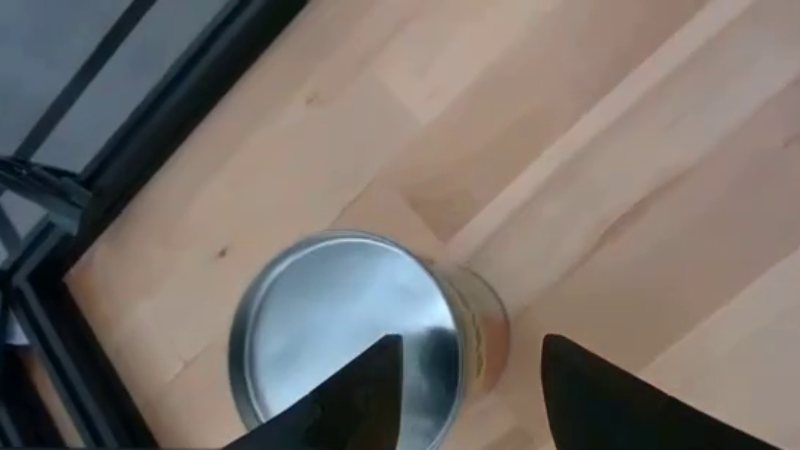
Operator: Which side would I find the can at <337, 341> on relative to my fingers, left or right?
[A] left
[B] right
Robot: [A]
Operator: Along the approach vector, what's the offset from the TCP to the can at <337, 341> in centimeters? No need to be exact.
Robot: 2 cm
